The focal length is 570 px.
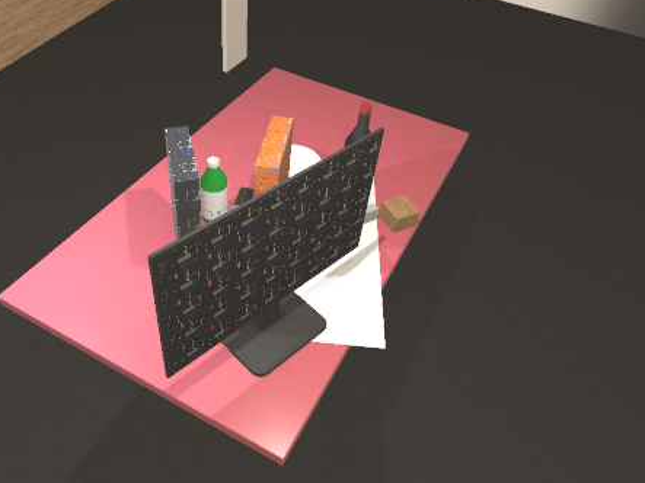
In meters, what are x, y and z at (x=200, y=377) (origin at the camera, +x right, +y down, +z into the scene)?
(-0.257, 0.286, 1.195)

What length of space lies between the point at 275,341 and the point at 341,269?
28.1 cm

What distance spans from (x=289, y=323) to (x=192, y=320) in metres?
0.320

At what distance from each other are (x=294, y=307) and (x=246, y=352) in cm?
16.6

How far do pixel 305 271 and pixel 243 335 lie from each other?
198 millimetres

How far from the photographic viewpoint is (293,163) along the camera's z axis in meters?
1.727

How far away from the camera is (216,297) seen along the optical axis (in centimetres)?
104.4

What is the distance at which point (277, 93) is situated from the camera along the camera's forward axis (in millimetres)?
2005

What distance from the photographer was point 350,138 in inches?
59.23

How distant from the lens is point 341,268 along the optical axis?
57.34 inches

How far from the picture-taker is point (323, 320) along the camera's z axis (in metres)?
1.323

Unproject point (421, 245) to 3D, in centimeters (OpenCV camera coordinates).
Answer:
(49.0, 1.8, 289.3)

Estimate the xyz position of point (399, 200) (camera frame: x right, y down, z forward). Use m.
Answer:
(0.210, -0.114, 1.589)

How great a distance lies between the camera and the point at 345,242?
1323mm

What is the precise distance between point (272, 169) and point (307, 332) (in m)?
0.373

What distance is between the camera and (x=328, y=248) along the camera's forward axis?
50.12 inches

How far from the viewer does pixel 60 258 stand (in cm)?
137.5

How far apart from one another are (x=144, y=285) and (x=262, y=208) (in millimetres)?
505
